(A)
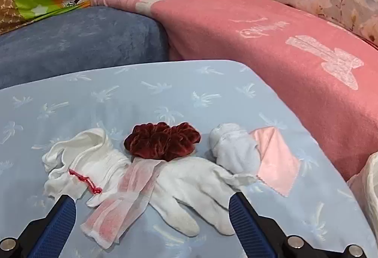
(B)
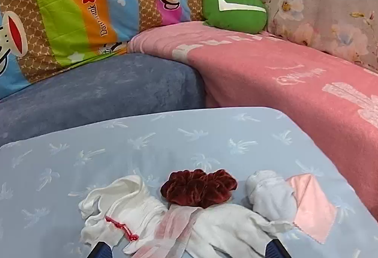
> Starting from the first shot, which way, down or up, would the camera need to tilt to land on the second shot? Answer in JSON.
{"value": "up"}
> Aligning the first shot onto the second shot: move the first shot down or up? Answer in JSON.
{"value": "down"}
